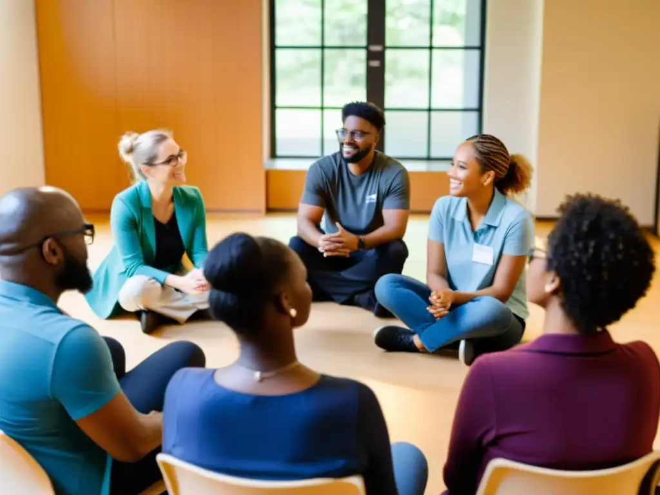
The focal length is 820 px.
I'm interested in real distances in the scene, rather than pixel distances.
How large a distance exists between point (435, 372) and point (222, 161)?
4.36m

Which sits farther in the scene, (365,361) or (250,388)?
(365,361)

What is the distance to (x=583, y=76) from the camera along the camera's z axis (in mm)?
6809

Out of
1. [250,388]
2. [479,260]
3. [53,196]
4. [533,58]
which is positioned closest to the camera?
[250,388]

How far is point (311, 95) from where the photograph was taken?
307 inches

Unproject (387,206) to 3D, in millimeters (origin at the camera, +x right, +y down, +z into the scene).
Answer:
(308, -221, 4430)

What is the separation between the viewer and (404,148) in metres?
7.88

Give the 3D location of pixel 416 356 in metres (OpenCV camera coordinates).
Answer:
(0.39, 0.49, 3.69)

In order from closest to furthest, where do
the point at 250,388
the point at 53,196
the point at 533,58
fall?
1. the point at 250,388
2. the point at 53,196
3. the point at 533,58

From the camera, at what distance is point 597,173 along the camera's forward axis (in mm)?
6938

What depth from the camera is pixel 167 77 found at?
723 centimetres

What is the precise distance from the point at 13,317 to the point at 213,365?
6.37ft

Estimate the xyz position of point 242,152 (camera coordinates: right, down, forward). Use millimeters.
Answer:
(-782, -852, 7355)

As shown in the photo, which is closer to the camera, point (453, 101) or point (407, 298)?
point (407, 298)

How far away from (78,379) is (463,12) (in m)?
6.63

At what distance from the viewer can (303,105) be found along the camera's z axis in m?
7.84

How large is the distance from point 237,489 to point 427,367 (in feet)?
7.54

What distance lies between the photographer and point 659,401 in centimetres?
159

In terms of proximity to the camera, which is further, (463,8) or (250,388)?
(463,8)

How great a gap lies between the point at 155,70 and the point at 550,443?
6.31 metres

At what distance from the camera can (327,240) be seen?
4.28 metres

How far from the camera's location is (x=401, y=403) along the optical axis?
3.13 meters

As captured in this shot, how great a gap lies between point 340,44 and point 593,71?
229 centimetres
